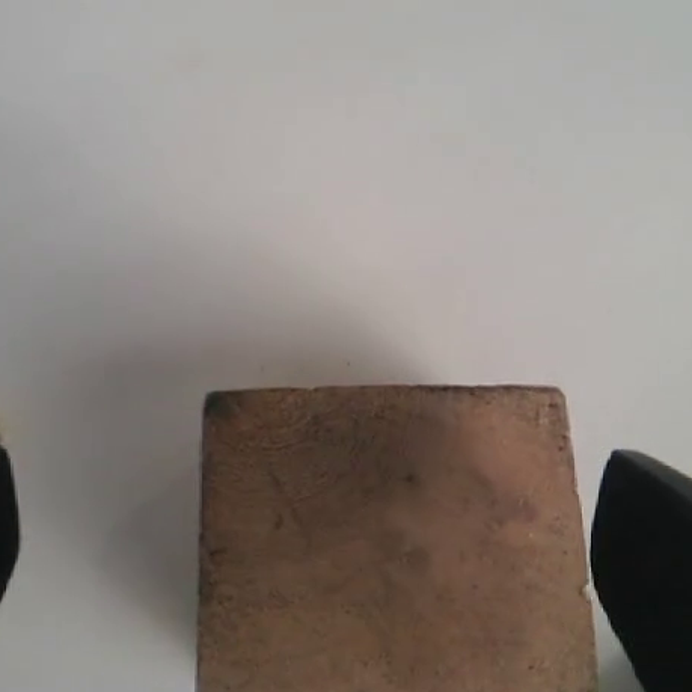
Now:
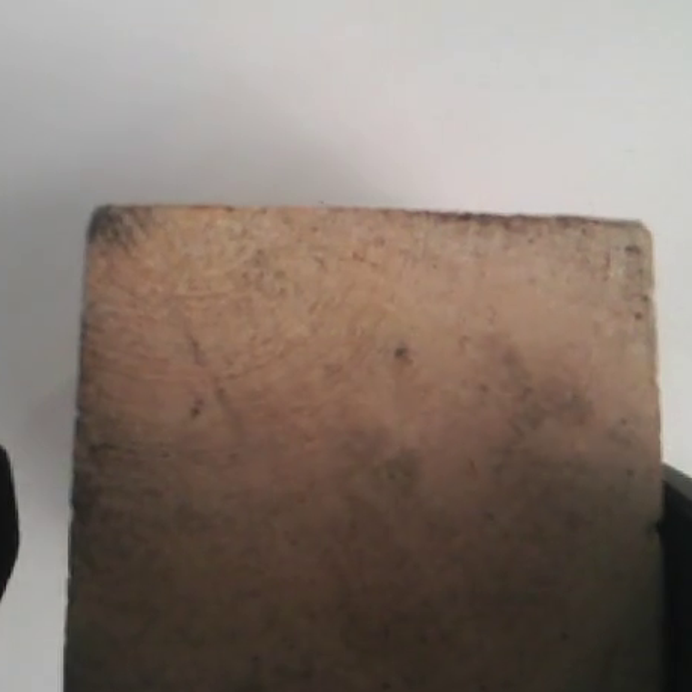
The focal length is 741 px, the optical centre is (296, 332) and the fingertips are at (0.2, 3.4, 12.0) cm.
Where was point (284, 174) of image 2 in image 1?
[317, 332]
